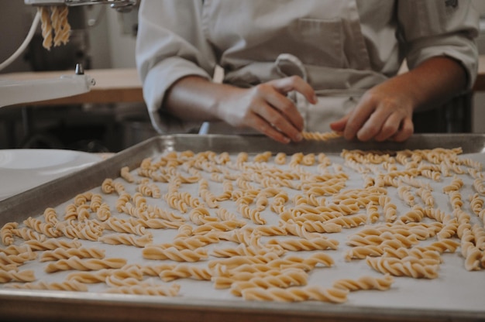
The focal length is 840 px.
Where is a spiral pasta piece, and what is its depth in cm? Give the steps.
Pixel: (84, 264)
Edges: (46, 266), (125, 262)
Apparent size = √((125 - 46)² + (266 - 262)²) = 79 px
Physical size ≈ 6.2 cm
Depth = focal length × physical size / apparent size = 840 × 6.2 / 79 = 65.9 cm
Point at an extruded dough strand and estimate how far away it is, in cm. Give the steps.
Pixel: (295, 294)
Edges: (242, 293), (346, 295)
Apparent size = √((346 - 242)² + (295 - 293)²) = 104 px
Physical size ≈ 7.4 cm
Depth = focal length × physical size / apparent size = 840 × 7.4 / 104 = 59.8 cm
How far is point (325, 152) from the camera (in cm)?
93.5
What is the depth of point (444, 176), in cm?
82.7
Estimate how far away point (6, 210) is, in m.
0.73
